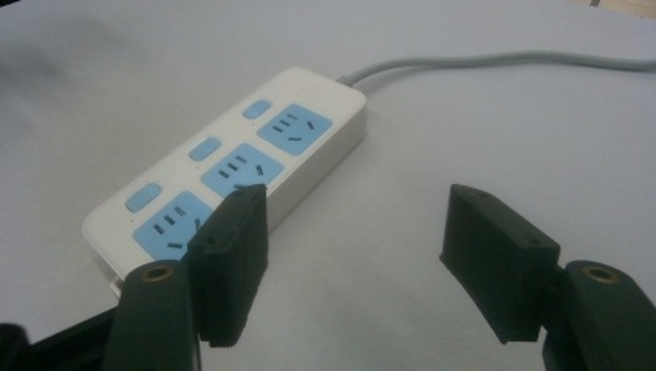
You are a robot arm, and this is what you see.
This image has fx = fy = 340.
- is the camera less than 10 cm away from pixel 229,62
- no
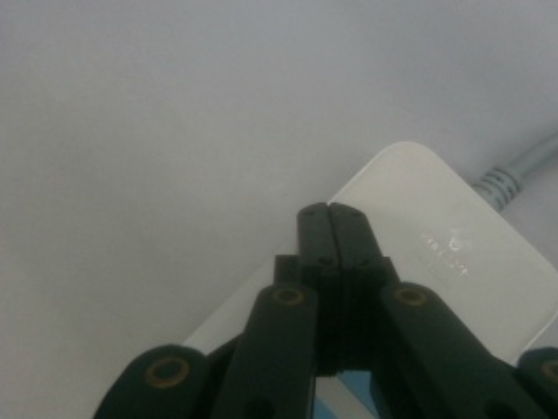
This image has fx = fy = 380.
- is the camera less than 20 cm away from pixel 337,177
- yes
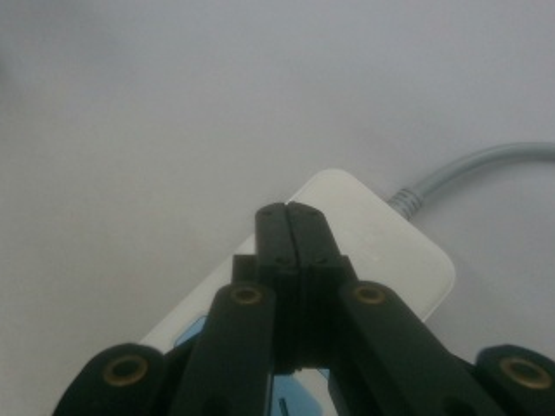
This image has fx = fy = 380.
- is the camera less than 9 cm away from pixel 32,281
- no
